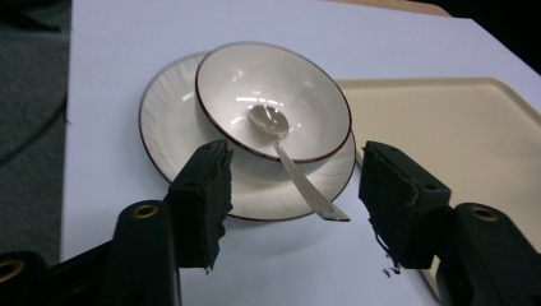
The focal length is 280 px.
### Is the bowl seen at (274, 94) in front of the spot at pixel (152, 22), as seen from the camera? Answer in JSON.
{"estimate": true}

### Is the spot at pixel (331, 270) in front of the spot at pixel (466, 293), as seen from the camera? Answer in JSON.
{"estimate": false}

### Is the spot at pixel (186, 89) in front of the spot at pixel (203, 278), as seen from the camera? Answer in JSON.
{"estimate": false}

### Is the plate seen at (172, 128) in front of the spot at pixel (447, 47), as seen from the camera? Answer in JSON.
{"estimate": true}

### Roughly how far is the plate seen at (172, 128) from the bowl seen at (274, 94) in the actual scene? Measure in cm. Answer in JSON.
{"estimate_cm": 9.0}

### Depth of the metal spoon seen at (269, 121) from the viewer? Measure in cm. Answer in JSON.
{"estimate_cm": 23.5}

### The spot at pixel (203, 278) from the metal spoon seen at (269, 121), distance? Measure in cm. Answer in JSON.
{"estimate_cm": 12.9}

